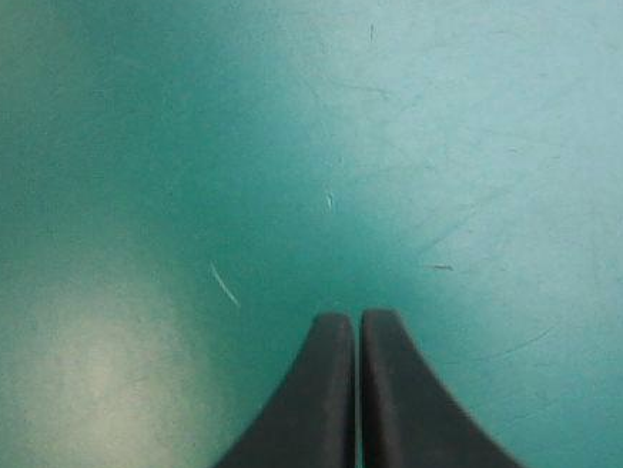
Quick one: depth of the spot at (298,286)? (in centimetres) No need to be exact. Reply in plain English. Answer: 29 cm or so.
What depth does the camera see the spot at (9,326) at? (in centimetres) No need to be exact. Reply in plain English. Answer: Approximately 30 cm.
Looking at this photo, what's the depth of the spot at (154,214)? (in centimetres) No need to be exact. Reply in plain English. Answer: That's 29 cm.
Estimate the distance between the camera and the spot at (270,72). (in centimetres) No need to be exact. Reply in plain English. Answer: The camera is 29 cm from the spot at (270,72).
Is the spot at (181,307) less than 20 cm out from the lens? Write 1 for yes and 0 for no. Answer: 0
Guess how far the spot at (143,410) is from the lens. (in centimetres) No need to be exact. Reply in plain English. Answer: The depth is 29 cm.
